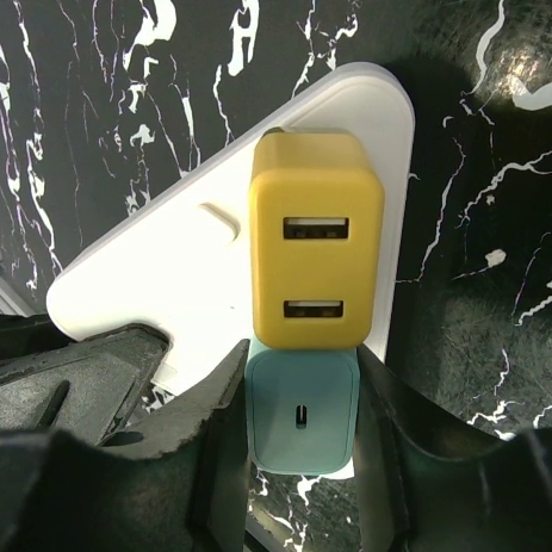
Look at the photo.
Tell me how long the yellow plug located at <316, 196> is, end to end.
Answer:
~48 mm
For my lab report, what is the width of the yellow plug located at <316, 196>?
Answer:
~25 mm
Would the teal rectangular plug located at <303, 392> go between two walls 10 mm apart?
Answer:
no
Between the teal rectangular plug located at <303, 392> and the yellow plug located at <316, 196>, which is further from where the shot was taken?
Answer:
the teal rectangular plug
